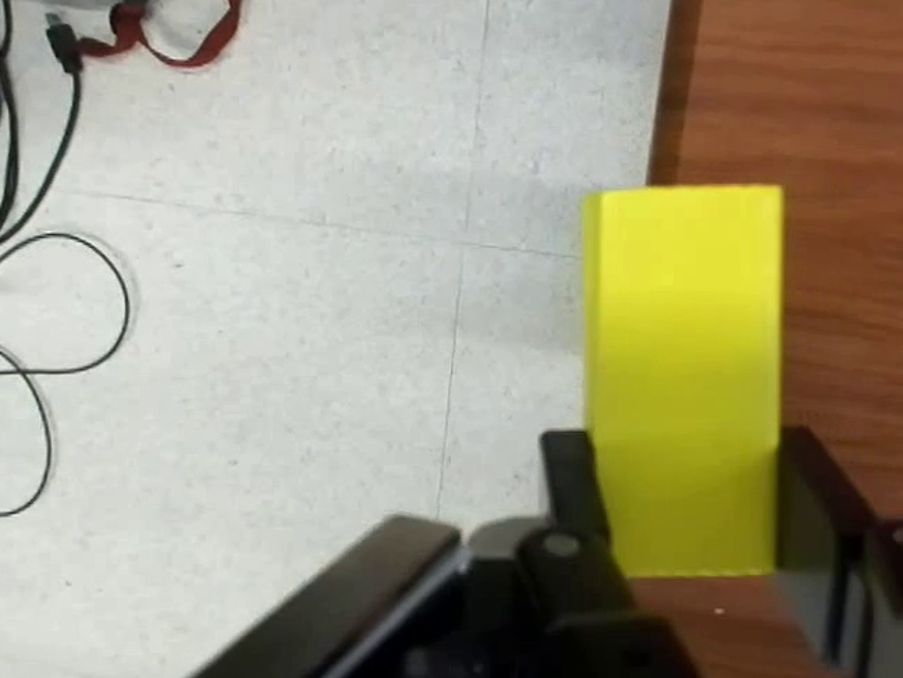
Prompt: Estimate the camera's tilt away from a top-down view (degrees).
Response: 18

